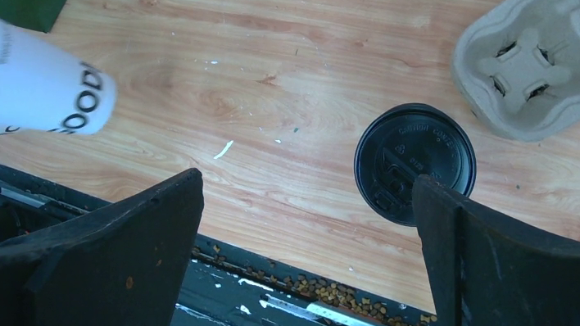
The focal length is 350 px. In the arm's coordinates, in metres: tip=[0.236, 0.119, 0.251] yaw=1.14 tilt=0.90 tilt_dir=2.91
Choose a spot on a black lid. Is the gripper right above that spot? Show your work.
Black lid: at (414, 144)
Spot straight below the gripper: (355, 158)
Offset right in the image ≈ 0.045 m
Offset up in the image ≈ 0.011 m
Image right, in the arm's axes = (cos(yaw), sin(yaw)) = (cos(1.14), sin(1.14)) = (0.418, 0.909)
Image up, in the arm's axes = (-sin(yaw), cos(yaw)) = (-0.909, 0.418)
Move = offset right · image right + offset up · image up = 0.045 · (0.418, 0.909) + 0.011 · (-0.909, 0.418) = (0.009, 0.046) m
Goal = tip + move = (0.236, 0.119) + (0.009, 0.046) = (0.245, 0.165) m
Length of the move = √(0.009² + 0.046²) = 0.047 m
Lined up (within 0.02 m)? 0.047 ≥ 0.02, so no
